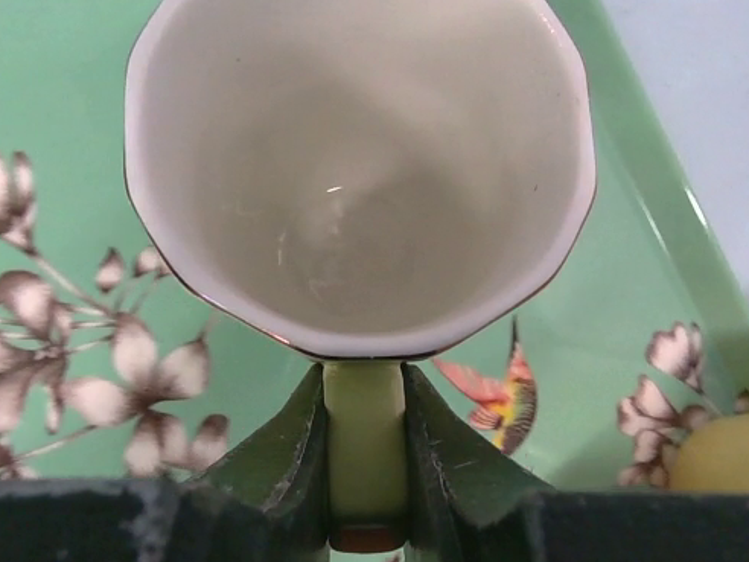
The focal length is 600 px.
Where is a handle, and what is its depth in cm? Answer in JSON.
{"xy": [361, 390], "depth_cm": 11.7}
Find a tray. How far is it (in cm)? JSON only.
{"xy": [43, 344], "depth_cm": 19.7}
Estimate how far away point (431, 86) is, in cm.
12.8
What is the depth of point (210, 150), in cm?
11.8
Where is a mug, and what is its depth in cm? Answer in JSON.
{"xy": [358, 139], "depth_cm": 14.4}
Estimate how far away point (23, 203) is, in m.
0.195
